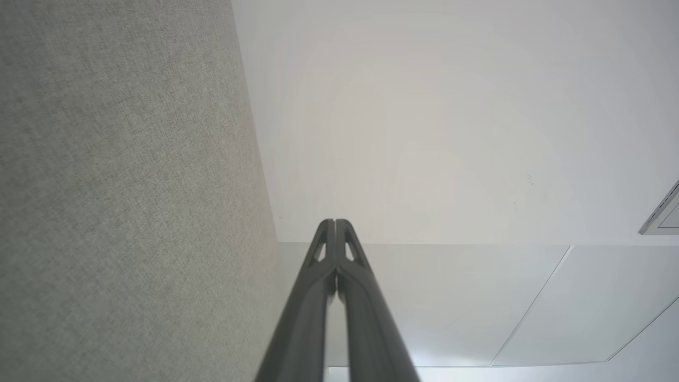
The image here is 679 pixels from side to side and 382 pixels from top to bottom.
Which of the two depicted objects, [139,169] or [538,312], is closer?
[139,169]

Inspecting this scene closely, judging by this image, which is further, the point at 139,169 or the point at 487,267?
the point at 487,267

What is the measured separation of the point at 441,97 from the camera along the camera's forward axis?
51.5 cm

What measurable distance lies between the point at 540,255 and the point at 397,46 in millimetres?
722

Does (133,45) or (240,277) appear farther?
(240,277)

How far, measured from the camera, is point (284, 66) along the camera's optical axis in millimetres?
530

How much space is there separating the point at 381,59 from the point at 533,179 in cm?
43.0

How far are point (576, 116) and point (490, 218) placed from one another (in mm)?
282

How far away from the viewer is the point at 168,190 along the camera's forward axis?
0.617 feet

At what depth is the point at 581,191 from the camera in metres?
0.587

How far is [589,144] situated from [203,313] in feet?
2.424

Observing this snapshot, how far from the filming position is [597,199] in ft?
1.950

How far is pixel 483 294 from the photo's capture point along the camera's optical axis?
0.850 metres

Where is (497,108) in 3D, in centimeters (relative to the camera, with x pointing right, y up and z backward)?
(31.3, 14.7, -51.1)

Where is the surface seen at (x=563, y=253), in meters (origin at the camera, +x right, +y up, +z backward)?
(0.652, -0.206, -0.738)

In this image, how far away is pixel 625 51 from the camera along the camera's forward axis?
448 millimetres

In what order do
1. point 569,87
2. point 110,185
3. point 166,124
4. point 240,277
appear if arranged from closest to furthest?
point 110,185 → point 166,124 → point 240,277 → point 569,87

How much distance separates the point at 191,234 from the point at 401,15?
18.80 inches

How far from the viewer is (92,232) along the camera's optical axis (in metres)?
0.132

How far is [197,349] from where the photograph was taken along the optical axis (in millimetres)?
225

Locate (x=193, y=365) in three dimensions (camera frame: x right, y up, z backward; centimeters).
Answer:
(-12.7, -15.9, -22.0)

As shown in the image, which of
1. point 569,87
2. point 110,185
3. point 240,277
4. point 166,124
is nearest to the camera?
point 110,185

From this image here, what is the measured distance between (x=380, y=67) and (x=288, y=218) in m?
0.461
